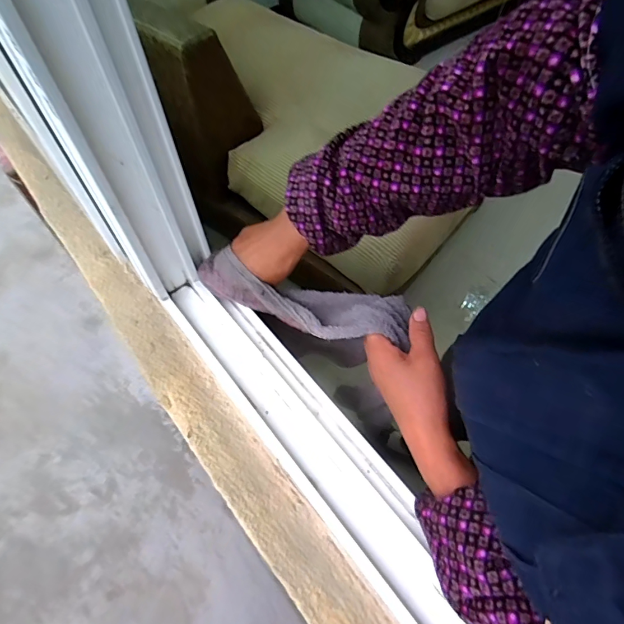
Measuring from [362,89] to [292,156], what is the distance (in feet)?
1.27

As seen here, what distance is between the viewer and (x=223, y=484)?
16.51 inches

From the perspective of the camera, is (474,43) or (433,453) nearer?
(474,43)

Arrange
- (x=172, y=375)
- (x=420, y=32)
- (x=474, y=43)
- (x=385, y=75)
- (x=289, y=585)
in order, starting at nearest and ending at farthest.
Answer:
(x=474, y=43)
(x=289, y=585)
(x=172, y=375)
(x=385, y=75)
(x=420, y=32)

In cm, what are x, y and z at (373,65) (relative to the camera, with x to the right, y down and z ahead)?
(22.1, -88.3, 148.4)

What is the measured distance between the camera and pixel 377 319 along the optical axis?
15.14 inches

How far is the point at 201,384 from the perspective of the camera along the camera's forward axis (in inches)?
18.82

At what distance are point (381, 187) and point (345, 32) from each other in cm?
228.2

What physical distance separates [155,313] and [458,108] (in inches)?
16.27

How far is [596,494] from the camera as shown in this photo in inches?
6.93

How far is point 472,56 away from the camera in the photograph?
0.909ft

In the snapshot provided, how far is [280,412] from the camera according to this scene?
43.5 centimetres

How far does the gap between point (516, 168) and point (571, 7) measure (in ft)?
0.28

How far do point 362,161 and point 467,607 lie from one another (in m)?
0.34

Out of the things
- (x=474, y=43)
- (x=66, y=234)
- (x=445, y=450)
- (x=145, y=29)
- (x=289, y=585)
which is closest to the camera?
(x=474, y=43)

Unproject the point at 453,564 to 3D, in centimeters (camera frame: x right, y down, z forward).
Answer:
(10.0, 17.8, 29.3)

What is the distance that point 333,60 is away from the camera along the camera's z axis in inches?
58.42

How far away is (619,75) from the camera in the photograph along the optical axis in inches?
7.68

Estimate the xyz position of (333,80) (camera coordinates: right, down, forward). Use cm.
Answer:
(7.4, -81.2, 145.5)

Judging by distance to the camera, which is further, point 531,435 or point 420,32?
point 420,32

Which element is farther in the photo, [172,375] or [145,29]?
[145,29]

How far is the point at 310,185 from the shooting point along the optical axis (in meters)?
0.35

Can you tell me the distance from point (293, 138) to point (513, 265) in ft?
3.07
